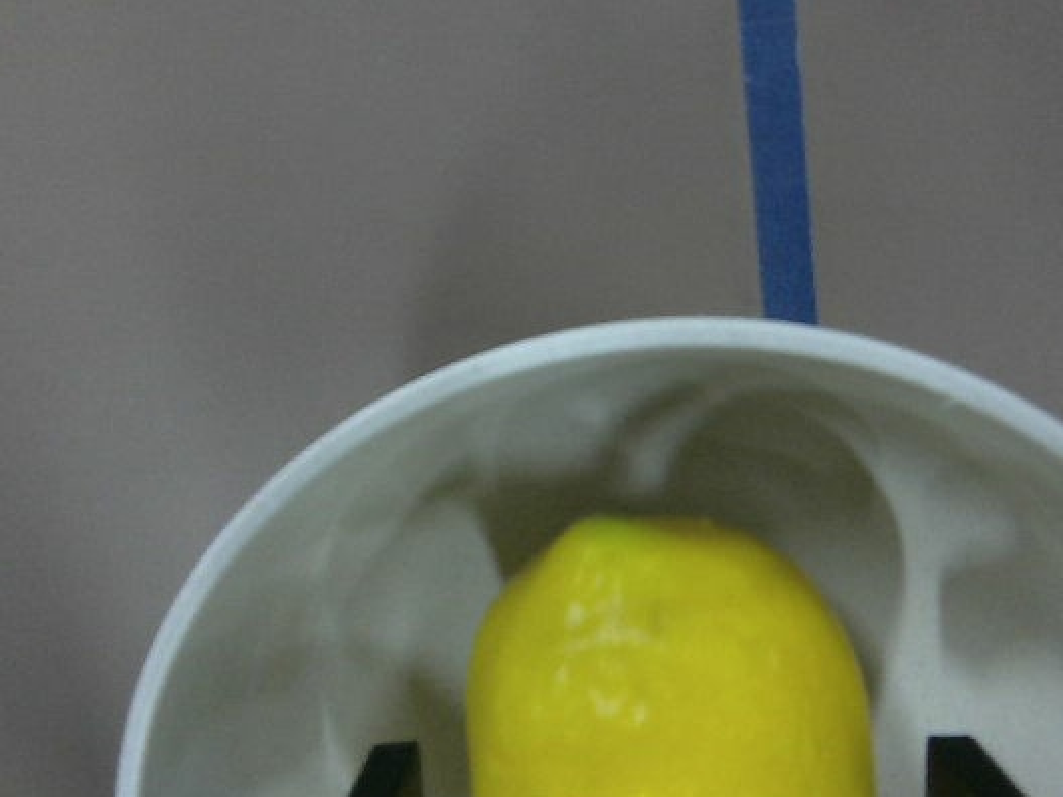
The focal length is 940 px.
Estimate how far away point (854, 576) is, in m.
0.183
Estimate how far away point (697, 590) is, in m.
0.144
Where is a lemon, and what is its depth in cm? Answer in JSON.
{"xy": [669, 703], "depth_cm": 13.8}
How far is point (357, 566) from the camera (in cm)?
17.4
